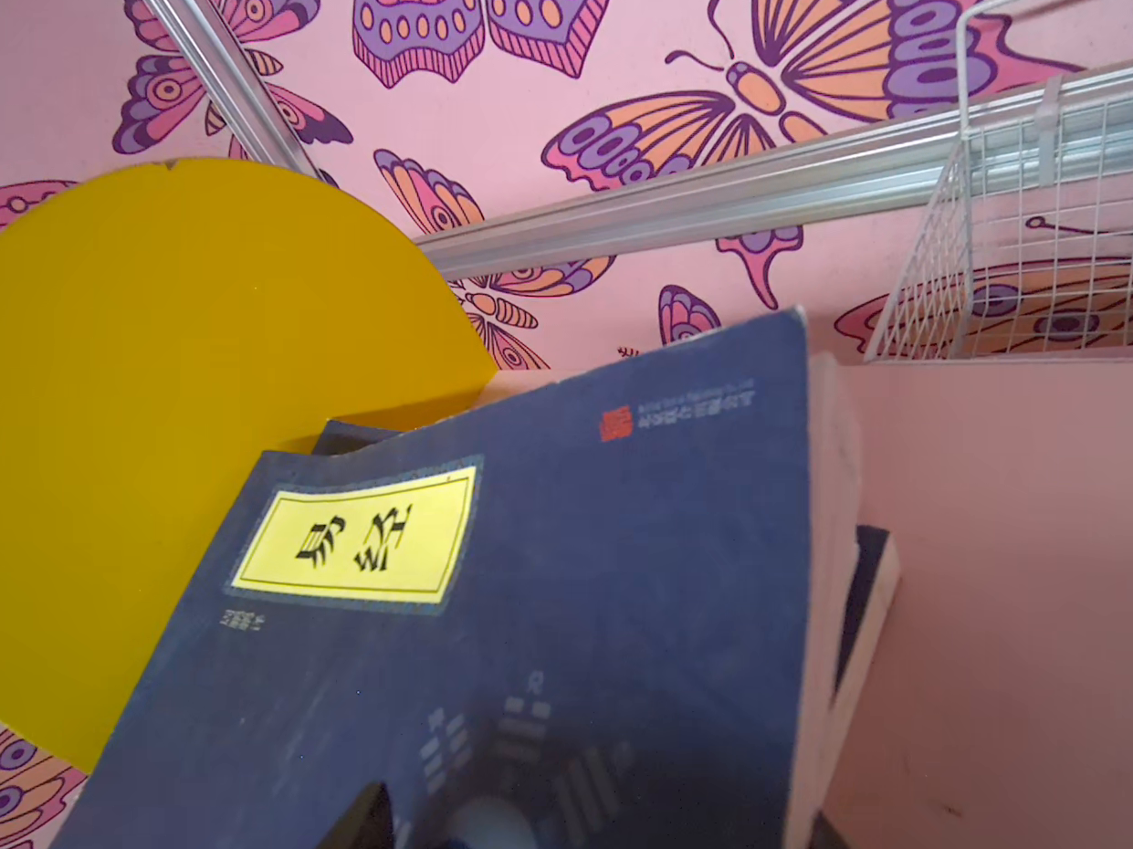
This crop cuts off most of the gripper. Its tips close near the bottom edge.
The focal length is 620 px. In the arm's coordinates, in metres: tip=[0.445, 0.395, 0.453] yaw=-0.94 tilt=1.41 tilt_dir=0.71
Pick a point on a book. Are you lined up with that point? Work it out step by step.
Book: at (513, 612)
Going straight down, the gripper lands at: (566, 815)
Gap right in the picture ≈ -0.004 m
Gap up in the picture ≈ 0.029 m
Picture right, in the arm's axes = (cos(yaw), sin(yaw)) = (cos(-0.94), sin(-0.94)) = (0.590, -0.808)
Picture up, in the arm's axes = (-sin(yaw), cos(yaw)) = (0.808, 0.590)
Move = gap right · picture right + gap up · picture up = -0.004 · (0.590, -0.808) + 0.029 · (0.808, 0.590) = (0.021, 0.020) m
Goal = tip + move = (0.445, 0.395) + (0.021, 0.020) = (0.466, 0.415) m
Distance to move = √(0.021² + 0.020²) = 0.029 m
Lined up (within 0.02 m)? 0.029 ≥ 0.02, so no
